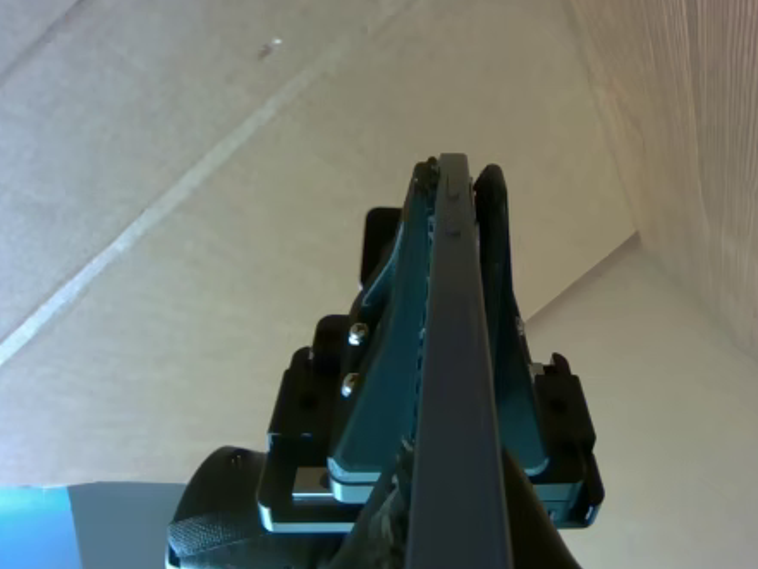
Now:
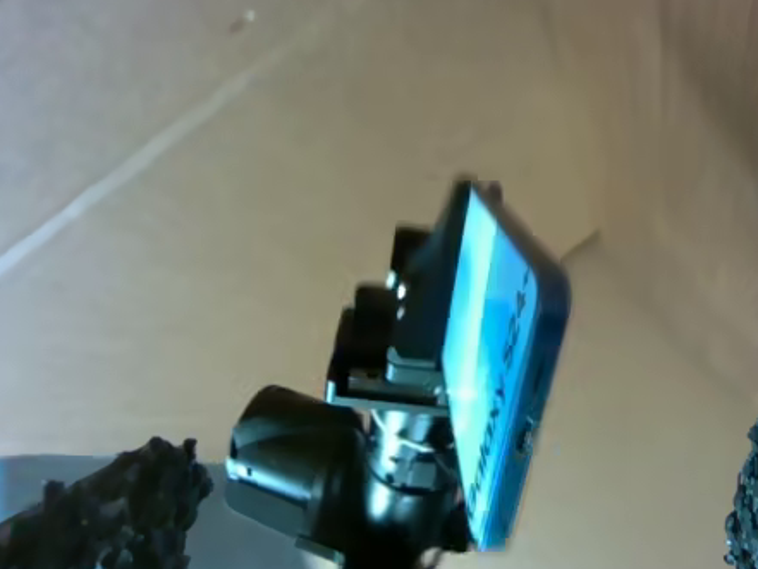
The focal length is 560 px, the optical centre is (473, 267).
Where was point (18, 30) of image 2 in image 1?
[61, 75]
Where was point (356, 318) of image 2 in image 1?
moved
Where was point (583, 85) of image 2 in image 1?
[611, 84]
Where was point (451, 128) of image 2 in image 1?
[480, 138]
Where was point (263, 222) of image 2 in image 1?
[301, 244]
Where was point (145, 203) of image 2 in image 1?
[186, 233]
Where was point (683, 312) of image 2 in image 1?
[731, 310]
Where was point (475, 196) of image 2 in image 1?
moved
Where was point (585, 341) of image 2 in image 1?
[631, 346]
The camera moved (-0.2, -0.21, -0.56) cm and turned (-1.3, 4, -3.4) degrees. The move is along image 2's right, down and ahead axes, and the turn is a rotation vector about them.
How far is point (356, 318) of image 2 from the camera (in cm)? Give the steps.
Match in image 1: it moved, so can't triangulate
Depth by eye ≈ 27.3 cm
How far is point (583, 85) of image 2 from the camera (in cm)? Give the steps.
Match in image 1: (611, 84)
Lens distortion: small
Without the rotation = (611, 84) rotated by (1.3, -4, 3.4) degrees = (582, 80)
Shift in y = 80 - 85 = -5 px, too small to triangulate
Depth by eye ≈ 57.8 cm
